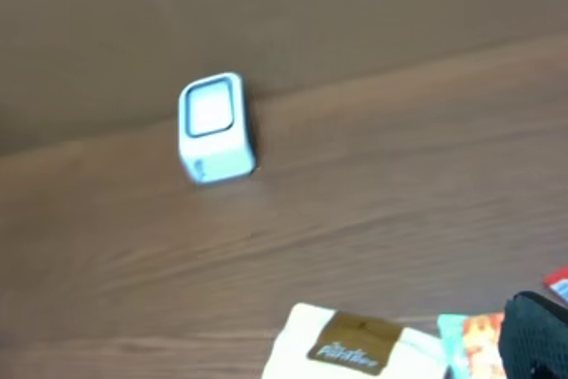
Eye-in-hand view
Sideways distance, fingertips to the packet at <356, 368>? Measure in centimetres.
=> 9.1 to the right
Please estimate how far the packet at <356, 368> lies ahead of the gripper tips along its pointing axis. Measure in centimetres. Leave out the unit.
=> 25.2
